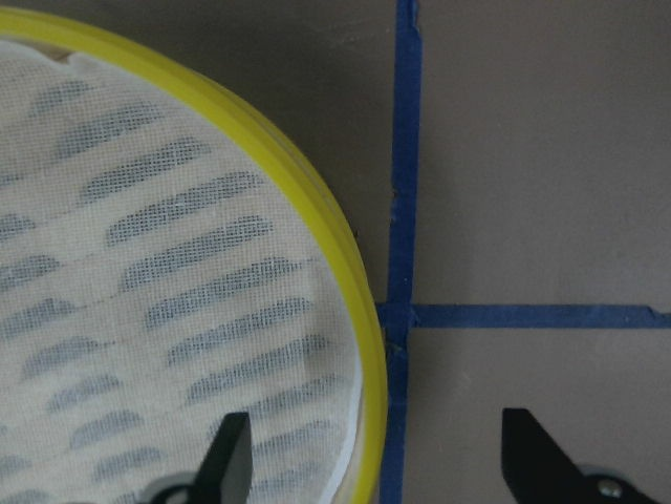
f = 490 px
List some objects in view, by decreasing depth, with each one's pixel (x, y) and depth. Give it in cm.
- blue tape: [566, 316], 19.7 cm
- blue tape: [397, 320], 19.7 cm
- white patterned fabric: [156, 284], 16.7 cm
- yellow embroidery hoop: [285, 165], 12.5 cm

